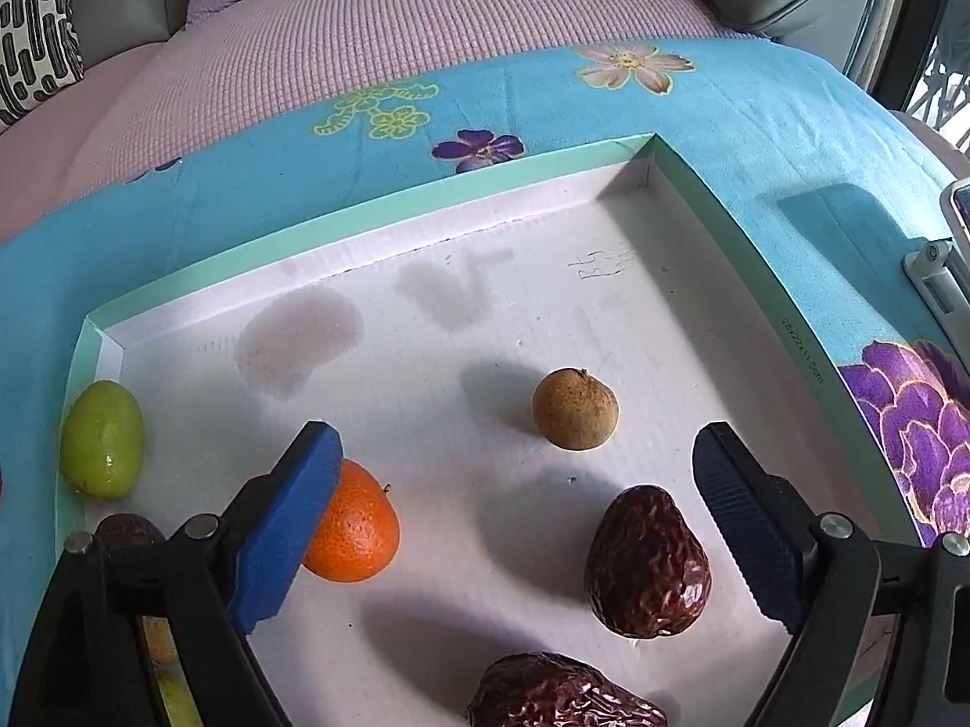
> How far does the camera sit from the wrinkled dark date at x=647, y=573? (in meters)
0.103 m
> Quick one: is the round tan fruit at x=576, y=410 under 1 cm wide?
no
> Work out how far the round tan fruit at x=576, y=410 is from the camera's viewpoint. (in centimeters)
13.7 cm
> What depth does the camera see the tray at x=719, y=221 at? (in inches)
6.9 in
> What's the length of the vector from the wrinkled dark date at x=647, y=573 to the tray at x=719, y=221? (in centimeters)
13.2 cm
